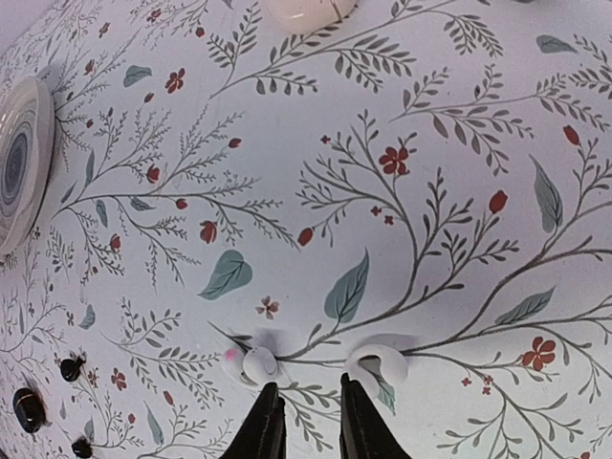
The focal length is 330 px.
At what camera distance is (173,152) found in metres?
0.17

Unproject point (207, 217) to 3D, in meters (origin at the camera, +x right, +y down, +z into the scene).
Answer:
(-0.051, -0.005, 0.162)

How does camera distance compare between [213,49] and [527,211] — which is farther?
[213,49]

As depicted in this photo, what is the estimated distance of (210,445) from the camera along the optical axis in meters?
0.15

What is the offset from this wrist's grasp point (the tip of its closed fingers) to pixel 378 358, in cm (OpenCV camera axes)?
(2.9, 0.3, 3.6)

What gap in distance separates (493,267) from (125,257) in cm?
19.9

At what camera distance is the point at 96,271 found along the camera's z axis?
19.1 centimetres

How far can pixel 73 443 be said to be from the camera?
20.4 centimetres

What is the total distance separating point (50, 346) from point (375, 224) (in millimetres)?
288

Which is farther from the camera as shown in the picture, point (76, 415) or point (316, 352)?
point (76, 415)

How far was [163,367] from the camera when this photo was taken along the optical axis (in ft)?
0.55

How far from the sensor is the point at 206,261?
0.16m

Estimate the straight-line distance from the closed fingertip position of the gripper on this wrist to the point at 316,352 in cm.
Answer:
4.6

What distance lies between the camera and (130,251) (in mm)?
180

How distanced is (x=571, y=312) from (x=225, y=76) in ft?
0.68

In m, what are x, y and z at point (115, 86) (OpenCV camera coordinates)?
(-0.145, -0.106, 0.201)

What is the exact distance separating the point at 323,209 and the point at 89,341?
196 millimetres

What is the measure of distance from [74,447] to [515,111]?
0.39 meters

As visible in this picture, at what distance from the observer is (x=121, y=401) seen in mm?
179

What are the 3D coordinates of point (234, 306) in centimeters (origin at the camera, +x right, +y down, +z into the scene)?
(-3.5, 3.8, 15.4)

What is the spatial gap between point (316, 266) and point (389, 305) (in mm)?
36

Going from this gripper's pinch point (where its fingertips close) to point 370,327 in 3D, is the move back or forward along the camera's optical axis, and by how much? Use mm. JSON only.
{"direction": "forward", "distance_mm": 39}

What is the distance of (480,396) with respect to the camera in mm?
114

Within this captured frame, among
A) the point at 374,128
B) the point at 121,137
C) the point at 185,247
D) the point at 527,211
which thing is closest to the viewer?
the point at 527,211

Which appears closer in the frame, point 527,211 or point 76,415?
point 527,211

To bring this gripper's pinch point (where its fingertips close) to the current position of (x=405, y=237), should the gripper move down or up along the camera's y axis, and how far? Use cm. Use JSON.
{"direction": "up", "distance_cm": 4.8}

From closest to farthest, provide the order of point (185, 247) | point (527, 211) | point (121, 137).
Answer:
point (527, 211) < point (185, 247) < point (121, 137)
